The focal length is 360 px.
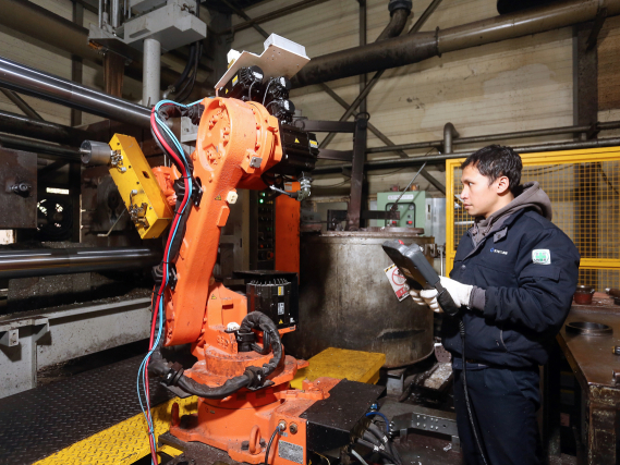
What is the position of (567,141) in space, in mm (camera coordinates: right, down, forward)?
(3455, -1229, 4717)

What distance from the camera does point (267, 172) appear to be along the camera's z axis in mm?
1741

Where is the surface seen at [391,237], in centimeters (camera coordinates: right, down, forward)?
(83, 5, 359)

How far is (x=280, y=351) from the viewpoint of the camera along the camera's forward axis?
164cm

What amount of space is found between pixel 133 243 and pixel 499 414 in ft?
10.2

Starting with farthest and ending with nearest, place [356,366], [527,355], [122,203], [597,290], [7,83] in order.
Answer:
[597,290] > [122,203] > [356,366] > [7,83] > [527,355]

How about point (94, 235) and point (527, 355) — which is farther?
point (94, 235)

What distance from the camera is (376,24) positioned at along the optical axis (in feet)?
19.3

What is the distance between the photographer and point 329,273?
12.5 ft

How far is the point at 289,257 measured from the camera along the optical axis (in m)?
3.90

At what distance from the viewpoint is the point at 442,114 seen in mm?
5558

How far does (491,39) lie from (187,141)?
13.2 ft

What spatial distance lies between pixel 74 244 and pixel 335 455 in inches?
96.2

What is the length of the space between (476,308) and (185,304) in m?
1.29

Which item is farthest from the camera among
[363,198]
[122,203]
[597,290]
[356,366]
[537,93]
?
[363,198]

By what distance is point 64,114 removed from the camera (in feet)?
17.3

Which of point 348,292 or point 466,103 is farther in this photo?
point 466,103

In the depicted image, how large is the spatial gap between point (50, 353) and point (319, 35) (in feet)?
20.4

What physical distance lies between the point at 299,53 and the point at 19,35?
16.8ft

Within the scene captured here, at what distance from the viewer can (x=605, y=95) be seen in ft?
14.8

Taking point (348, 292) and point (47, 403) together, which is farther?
point (348, 292)

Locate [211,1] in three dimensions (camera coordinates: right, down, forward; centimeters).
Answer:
(-185, -438, 682)

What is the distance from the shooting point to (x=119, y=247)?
2554 millimetres
